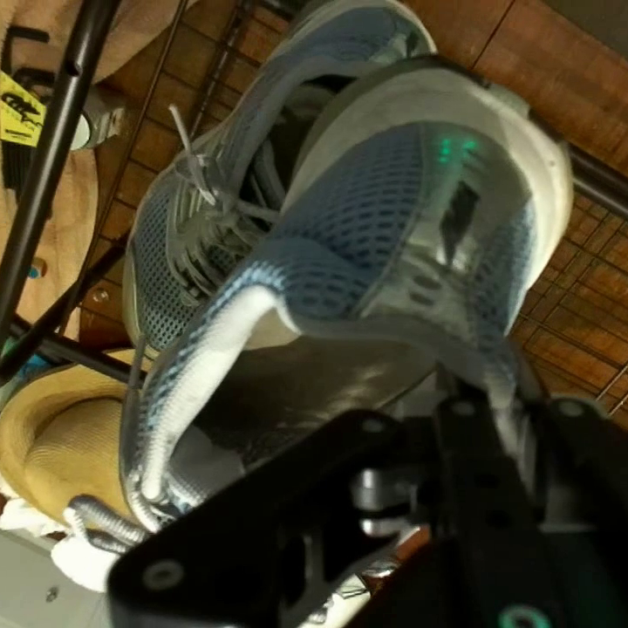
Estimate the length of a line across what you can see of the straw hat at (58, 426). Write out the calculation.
Actual size: about 18.1 cm
Opposite edges: (56, 369), (63, 508)
Size in pixels = sqrt((63 - 56)^2 + (508 - 369)^2) = 139 px
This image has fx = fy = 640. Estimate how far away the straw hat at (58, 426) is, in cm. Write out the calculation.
Distance = focal length * actual size / size in pixels = 640 * 18.1 / 139 = 83.3 cm
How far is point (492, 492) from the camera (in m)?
0.095
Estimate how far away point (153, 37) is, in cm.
64.7
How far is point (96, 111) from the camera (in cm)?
62.9
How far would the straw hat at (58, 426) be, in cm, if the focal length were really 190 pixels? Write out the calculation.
Distance = focal length * actual size / size in pixels = 190 * 18.1 / 139 = 24.7 cm
